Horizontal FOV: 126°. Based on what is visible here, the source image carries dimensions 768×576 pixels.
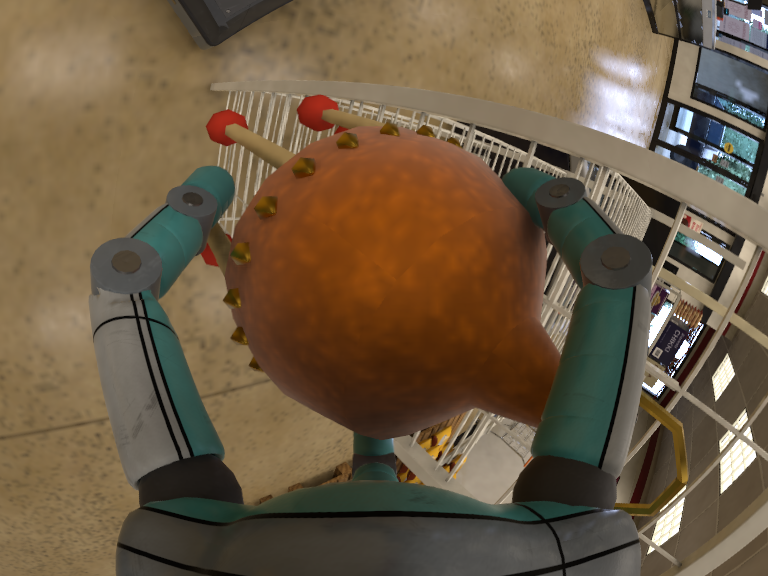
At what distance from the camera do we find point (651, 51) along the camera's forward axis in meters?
3.15

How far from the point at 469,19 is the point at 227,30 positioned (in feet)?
3.95

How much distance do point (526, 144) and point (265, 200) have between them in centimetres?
146.4

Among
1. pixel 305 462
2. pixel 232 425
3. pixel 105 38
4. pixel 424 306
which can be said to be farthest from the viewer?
pixel 305 462

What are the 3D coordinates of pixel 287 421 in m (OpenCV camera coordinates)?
(-0.561, 0.776, 1.883)

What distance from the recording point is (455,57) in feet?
4.46

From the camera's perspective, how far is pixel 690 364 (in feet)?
18.53

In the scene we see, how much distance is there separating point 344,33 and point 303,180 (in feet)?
4.16

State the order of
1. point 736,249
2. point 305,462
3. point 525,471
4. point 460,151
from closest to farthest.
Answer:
1. point 525,471
2. point 460,151
3. point 305,462
4. point 736,249

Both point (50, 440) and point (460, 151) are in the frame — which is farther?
point (50, 440)

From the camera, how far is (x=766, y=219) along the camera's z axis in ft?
0.38

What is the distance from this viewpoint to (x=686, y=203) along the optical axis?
0.530ft

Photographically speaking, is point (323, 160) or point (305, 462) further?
point (305, 462)

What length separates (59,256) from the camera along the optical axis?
2.454 feet

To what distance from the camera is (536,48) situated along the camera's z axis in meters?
1.67

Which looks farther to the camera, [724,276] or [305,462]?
[724,276]

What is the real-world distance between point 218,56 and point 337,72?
17.16 inches

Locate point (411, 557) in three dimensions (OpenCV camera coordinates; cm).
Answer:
(0.2, 2.1, 2.2)

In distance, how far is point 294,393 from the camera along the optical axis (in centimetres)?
10.0

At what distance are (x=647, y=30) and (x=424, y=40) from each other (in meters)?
4.34

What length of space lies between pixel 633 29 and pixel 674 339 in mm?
3423

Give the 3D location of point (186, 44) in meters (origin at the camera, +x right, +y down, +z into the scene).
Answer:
(-0.567, -0.699, 0.722)

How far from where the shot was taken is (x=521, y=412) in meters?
0.09
